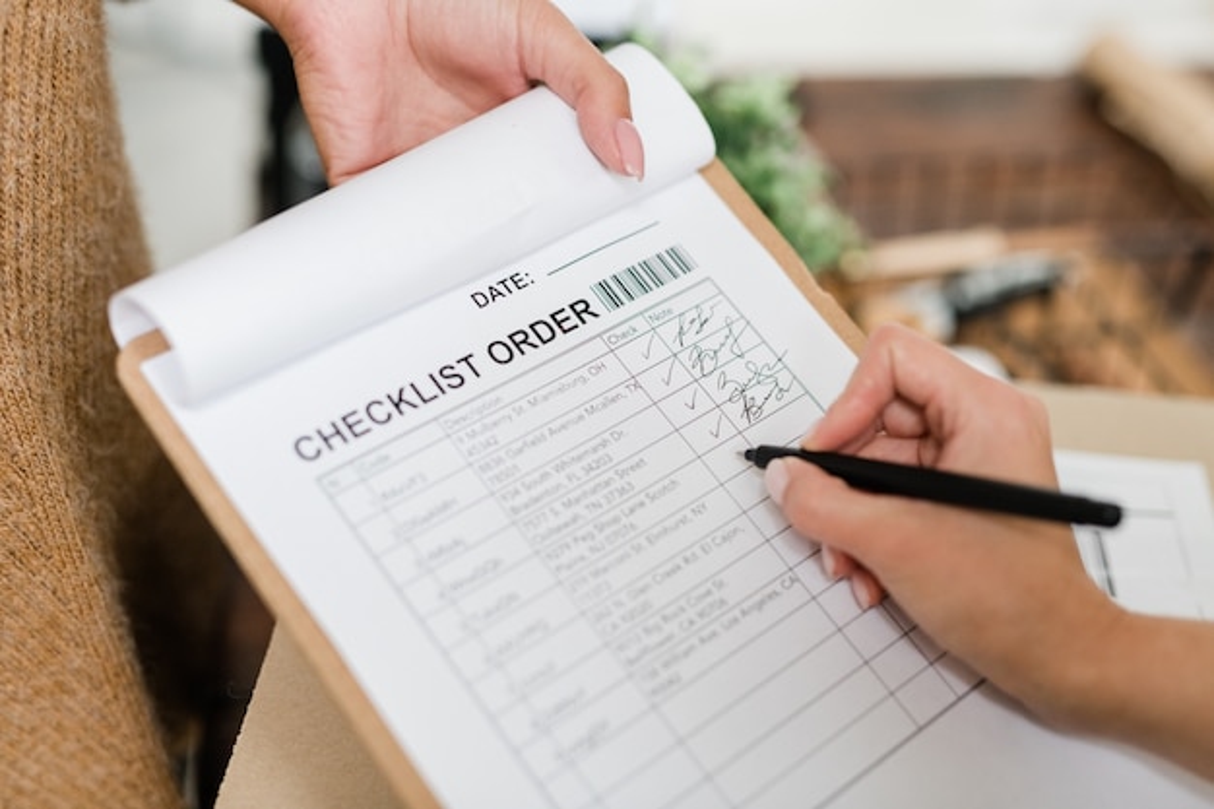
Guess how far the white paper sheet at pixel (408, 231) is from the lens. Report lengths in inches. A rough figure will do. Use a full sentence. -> The depth of the white paper sheet at pixel (408, 231) is 25 inches.
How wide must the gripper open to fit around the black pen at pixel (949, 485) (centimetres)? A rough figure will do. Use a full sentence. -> The black pen at pixel (949, 485) is roughly 1 centimetre across.
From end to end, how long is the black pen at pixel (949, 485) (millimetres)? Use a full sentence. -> At full length, the black pen at pixel (949, 485) measures close to 120 millimetres.
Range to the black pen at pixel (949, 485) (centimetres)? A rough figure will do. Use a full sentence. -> The black pen at pixel (949, 485) lies at roughly 59 centimetres from the camera.
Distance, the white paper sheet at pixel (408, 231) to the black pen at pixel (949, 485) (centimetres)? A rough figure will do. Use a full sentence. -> Measured point to point, the white paper sheet at pixel (408, 231) and the black pen at pixel (949, 485) are 20 centimetres apart.
